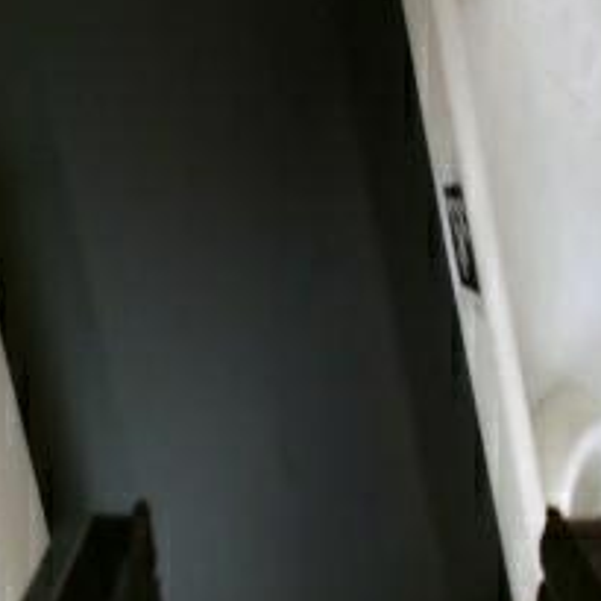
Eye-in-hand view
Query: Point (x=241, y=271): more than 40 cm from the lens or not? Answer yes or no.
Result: No
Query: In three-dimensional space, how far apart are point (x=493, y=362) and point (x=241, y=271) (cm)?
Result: 8.5 cm
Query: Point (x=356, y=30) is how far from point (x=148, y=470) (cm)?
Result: 11.4 cm
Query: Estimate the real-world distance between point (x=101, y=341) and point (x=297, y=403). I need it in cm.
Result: 7.0 cm
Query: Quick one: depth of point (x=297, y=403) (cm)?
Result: 16.6 cm
